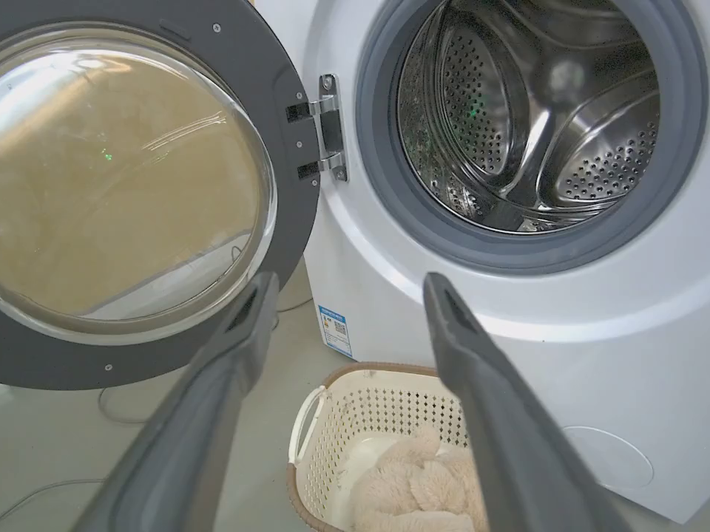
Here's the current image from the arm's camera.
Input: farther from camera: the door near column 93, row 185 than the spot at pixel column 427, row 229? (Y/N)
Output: N.
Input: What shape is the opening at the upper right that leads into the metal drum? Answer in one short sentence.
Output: The opening is round.
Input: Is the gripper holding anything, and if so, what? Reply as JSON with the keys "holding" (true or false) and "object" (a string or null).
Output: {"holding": false, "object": null}
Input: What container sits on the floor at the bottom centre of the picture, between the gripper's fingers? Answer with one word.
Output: Basket
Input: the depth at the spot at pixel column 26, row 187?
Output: 29.6 cm from the camera.
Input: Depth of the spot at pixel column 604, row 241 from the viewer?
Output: The spot at pixel column 604, row 241 sits about 35.6 cm away.
